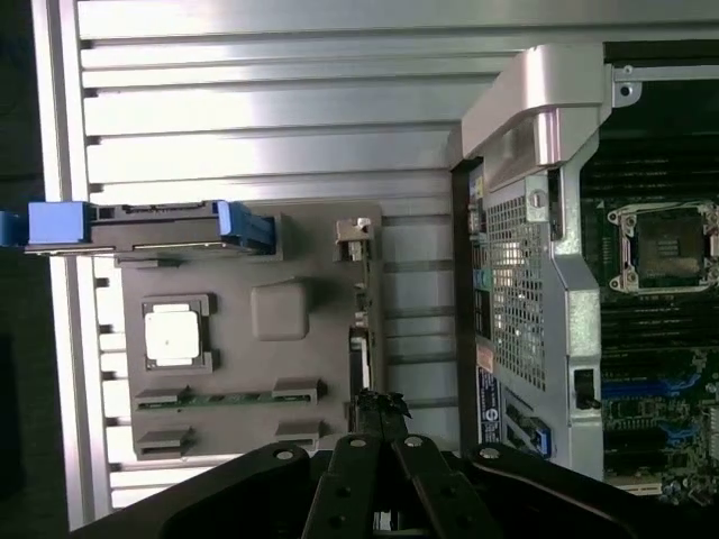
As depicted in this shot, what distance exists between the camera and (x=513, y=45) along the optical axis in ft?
1.23

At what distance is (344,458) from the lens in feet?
0.33

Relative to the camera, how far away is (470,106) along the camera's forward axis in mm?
377

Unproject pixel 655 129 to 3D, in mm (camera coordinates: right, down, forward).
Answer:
(233, -114, 343)

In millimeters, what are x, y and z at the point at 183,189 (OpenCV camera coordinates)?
(-149, -73, 374)

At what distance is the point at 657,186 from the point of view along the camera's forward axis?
0.36m

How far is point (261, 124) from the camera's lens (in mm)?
374

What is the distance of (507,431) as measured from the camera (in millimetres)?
358

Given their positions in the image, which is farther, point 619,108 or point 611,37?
point 611,37

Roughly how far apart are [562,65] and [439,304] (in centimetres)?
21.6

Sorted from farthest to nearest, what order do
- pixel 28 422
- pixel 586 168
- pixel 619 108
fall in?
pixel 28 422 → pixel 586 168 → pixel 619 108

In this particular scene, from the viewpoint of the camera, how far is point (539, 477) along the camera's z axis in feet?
0.30

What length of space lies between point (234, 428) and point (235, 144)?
0.789ft

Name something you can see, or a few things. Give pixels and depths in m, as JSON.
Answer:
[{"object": "tray", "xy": [260, 364], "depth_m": 0.374}, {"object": "gpu", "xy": [357, 338], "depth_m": 0.302}]

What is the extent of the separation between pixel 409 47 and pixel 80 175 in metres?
0.30

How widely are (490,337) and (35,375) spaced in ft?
4.62

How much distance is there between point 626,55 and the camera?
211 mm

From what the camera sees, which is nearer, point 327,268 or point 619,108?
point 619,108
